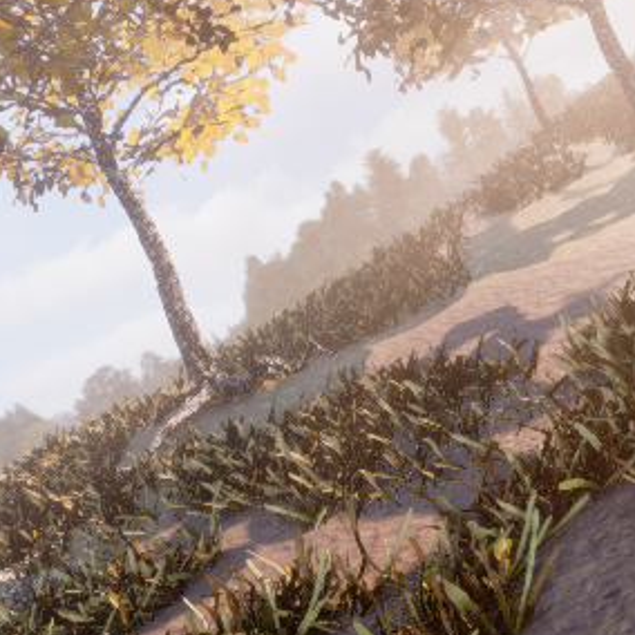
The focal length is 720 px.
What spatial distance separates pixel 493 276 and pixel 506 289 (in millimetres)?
2330

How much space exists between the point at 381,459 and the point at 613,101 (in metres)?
30.1

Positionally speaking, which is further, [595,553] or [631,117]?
[631,117]

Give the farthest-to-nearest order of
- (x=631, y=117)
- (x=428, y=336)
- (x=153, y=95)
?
(x=631, y=117)
(x=153, y=95)
(x=428, y=336)

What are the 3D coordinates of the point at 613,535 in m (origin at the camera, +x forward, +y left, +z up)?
(6.63, -2.97, -2.19)

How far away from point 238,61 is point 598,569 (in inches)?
941

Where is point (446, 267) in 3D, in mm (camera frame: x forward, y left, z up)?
(24439, -4548, 1700)

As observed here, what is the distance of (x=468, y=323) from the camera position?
18646 millimetres

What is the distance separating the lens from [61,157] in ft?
89.7

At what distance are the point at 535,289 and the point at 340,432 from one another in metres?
7.74

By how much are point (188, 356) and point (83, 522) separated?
7703mm

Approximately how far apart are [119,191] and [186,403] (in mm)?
6778

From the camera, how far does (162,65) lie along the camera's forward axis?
22511 millimetres

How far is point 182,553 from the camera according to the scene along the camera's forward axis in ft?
37.7

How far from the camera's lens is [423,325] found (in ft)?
67.9

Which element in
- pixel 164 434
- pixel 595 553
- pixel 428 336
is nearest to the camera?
pixel 595 553

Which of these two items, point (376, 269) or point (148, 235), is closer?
point (148, 235)

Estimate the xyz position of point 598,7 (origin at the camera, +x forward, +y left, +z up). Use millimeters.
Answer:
(19681, -8022, 8788)

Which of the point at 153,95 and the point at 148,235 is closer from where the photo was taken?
the point at 148,235

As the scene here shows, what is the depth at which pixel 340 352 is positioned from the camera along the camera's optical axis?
22.2m

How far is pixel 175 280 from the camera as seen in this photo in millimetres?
23572

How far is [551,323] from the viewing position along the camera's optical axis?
49.7ft

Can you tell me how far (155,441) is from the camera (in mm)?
20687
